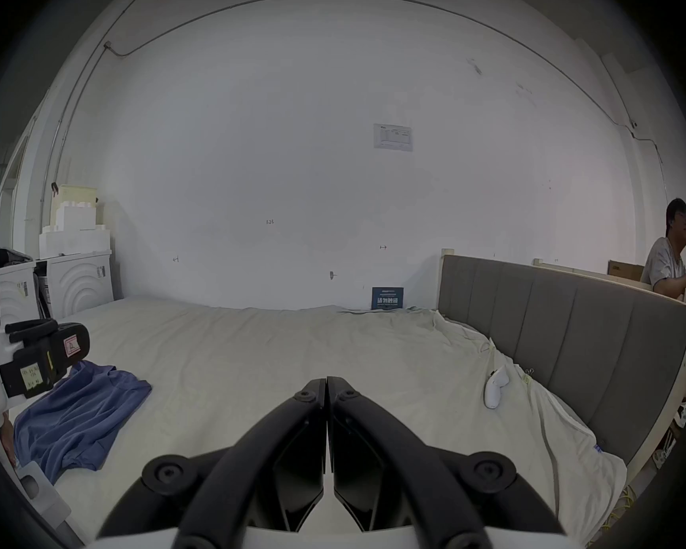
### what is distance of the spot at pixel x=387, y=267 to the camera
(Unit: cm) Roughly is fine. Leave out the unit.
120

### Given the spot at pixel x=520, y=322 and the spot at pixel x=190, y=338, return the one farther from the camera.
spot at pixel x=190, y=338

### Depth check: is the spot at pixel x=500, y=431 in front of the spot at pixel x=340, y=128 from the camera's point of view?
yes

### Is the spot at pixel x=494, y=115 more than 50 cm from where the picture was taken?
yes

